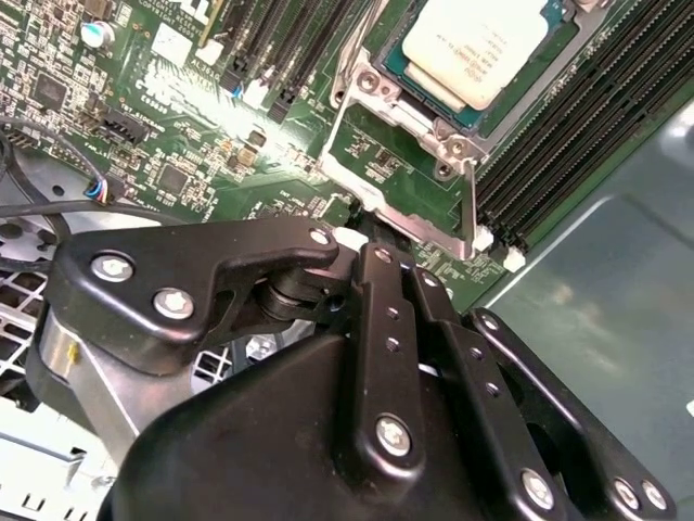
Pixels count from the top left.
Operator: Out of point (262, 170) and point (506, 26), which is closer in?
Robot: Between point (262, 170) and point (506, 26), the one more in the foreground is point (506, 26).
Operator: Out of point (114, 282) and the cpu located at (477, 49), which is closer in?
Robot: Between point (114, 282) and the cpu located at (477, 49), the one more in the foreground is point (114, 282).
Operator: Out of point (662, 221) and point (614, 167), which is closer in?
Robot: Between point (662, 221) and point (614, 167), the one more in the foreground is point (662, 221).
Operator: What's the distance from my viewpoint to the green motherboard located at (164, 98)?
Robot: From the look of it, the green motherboard located at (164, 98) is 7.1 inches from the camera.
